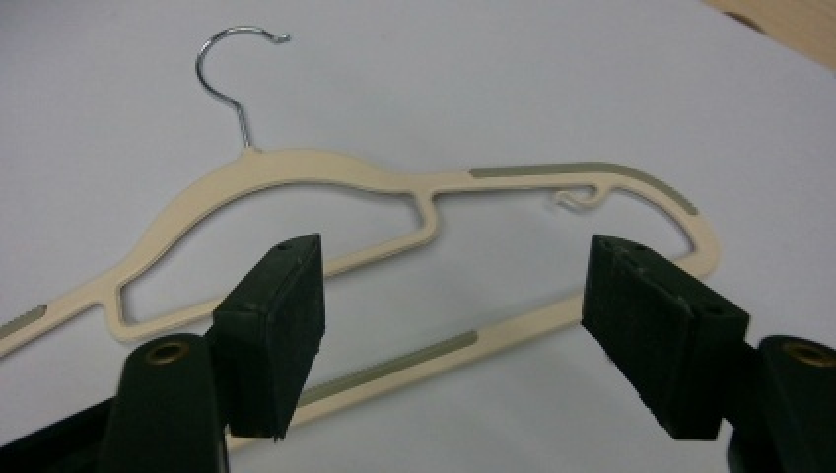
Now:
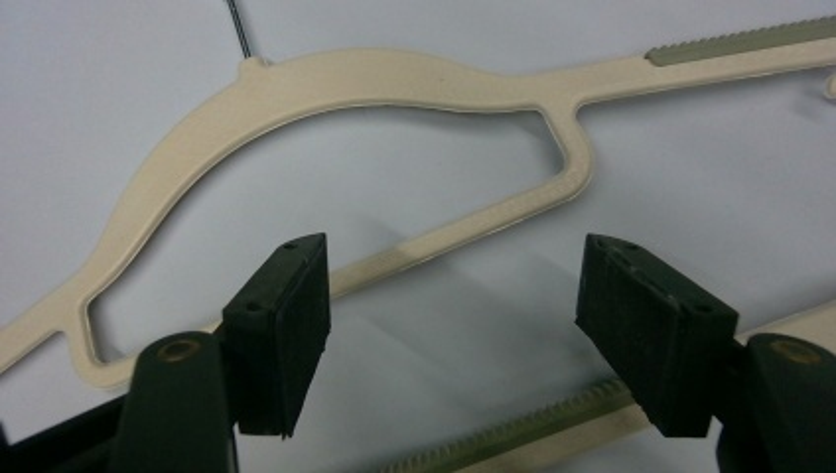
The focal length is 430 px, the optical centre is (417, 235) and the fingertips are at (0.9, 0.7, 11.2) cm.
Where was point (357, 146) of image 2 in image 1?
[310, 205]
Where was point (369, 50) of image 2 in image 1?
[322, 151]
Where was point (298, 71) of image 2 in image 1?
[279, 158]
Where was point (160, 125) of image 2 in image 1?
[185, 179]
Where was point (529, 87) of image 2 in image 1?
[408, 181]
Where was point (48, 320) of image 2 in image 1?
[90, 295]
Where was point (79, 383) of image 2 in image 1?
[109, 337]
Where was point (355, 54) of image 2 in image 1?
[314, 152]
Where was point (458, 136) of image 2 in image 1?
[368, 205]
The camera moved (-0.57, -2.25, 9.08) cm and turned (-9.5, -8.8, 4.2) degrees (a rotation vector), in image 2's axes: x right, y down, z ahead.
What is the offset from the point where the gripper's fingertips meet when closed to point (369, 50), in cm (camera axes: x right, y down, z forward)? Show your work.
Match in image 1: (322, 151)
Lens distortion: small
Without the rotation = (322, 151) rotated by (9.5, 8.8, -4.2) degrees = (378, 82)
Disparity in y = 82 - 50 = 32 px
Pixels from centre = 82 - 235 = -153 px
Depth = (focal length * move down - pixels from centre * move ahead) / disparity = (430 * (-2.25) - (-153) * 9.08) / 32 = (-967.5 - (-1389.24)) / 32 = 421.74 / 32 = 13.2 cm
Right of the camera = (x - centre x) * depth / focal length = (369 - 417) * 13.2 / 430 = -1.5 cm
Down from the camera = (y - centre y) * depth / focal length = (50 - 235) * 13.2 / 430 = -5.7 cm
Offset = (right, down, depth) - fingertips = (-1.5, -5.7, 13.2) - (0.9, 0.7, 11.2) = (-2.4, -6.4, 2.0) cm
Is that point where the fingertips would close? no
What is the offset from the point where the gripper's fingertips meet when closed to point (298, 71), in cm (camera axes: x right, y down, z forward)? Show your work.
Match in image 1: (279, 158)
Lens distortion: small
Without the rotation = (279, 158) rotated by (9.5, 8.8, -4.2) degrees = (337, 94)
Disparity in x = 337 - 298 = 39 px
Pixels from centre = 337 - 417 = -80 px
Depth = (focal length * move right - pixels from centre * move ahead) / disparity = (430 * (-0.57) - (-80) * 9.08) / 39 = (-245.1 - (-726.4)) / 39 = 481.3 / 39 = 12.3 cm
Right of the camera = (x - centre x) * depth / focal length = (298 - 417) * 12.3 / 430 = -3.4 cm
Down from the camera = (y - centre y) * depth / focal length = (71 - 235) * 12.3 / 430 = -4.7 cm
Offset = (right, down, depth) - fingertips = (-3.4, -4.7, 12.3) - (0.9, 0.7, 11.2) = (-4.3, -5.4, 1.1) cm
Is that point where the fingertips would close? no
